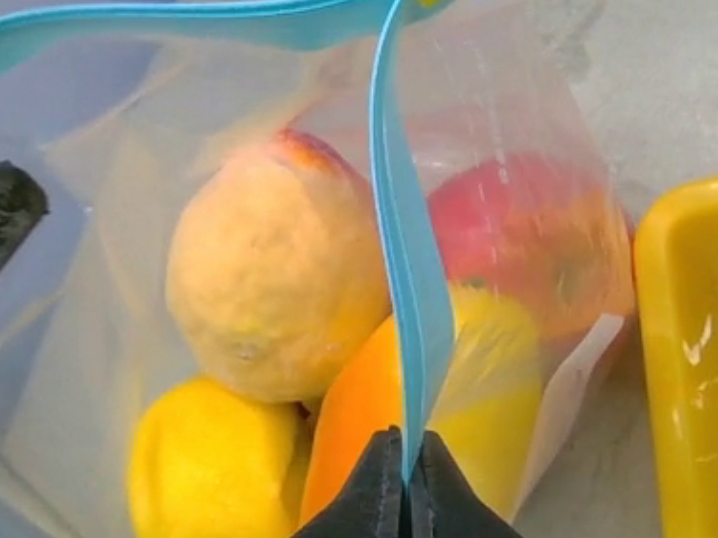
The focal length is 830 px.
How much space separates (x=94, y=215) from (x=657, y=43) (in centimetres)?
37.9

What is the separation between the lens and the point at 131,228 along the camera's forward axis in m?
0.534

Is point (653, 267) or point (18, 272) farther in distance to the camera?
point (18, 272)

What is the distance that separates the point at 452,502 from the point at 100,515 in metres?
0.428

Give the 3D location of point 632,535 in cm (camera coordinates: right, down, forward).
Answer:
(9.9, 9.6, 28.9)

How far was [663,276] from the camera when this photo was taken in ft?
0.796

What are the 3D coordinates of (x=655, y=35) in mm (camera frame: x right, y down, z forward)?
(120, -94, 333)

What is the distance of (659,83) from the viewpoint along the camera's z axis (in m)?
0.327

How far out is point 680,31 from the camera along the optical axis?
32.6cm

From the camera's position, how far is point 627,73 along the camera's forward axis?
337 mm

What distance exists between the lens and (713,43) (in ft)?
1.038

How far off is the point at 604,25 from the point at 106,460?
362mm

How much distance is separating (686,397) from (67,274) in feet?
1.454

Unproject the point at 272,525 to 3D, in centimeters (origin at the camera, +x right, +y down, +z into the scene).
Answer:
(-2.8, 8.5, 27.2)

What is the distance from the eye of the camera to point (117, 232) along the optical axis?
1.780 ft

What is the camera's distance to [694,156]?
1.018 ft

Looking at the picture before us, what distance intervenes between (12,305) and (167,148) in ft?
0.518

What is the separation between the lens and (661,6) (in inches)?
13.16

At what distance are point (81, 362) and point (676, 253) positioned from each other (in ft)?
1.311
